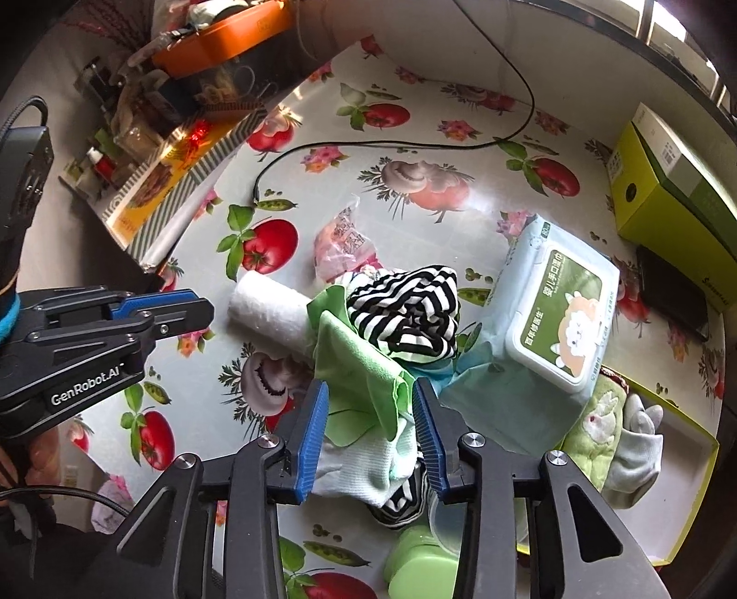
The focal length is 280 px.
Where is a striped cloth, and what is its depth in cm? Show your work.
Location: (405, 314)
Edge pixels: (356, 329), (459, 308)
Size in pixels = sqrt((459 - 356)**2 + (329 - 308)**2) = 105 px
Actual size ~ 6.5 cm
Distance from the camera = focal length * actual size / size in pixels = 280 * 6.5 / 105 = 17.3 cm
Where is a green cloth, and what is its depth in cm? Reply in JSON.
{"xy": [592, 442], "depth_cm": 13.5}
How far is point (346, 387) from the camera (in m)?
0.18
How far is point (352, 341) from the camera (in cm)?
15.8
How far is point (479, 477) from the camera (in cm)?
6.2
